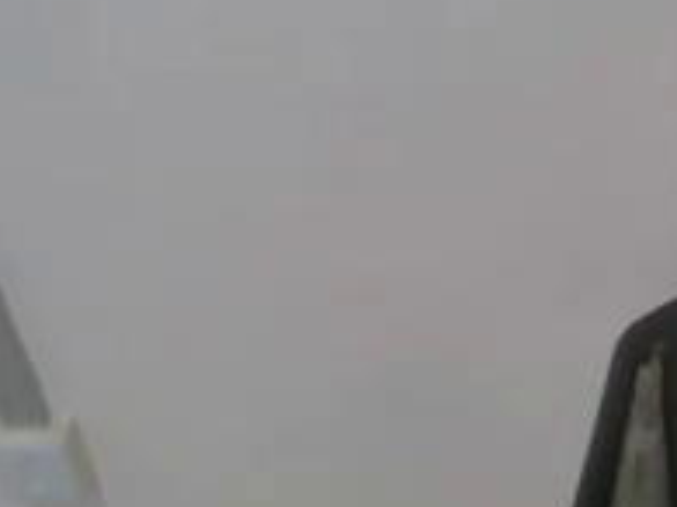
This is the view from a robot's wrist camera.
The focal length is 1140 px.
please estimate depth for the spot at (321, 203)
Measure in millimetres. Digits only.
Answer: 927
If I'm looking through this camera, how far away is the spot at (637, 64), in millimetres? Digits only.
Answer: 822
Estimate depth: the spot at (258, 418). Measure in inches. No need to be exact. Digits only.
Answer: 42
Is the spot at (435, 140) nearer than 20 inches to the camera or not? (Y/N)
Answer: N
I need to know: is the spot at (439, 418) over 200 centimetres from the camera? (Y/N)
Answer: N
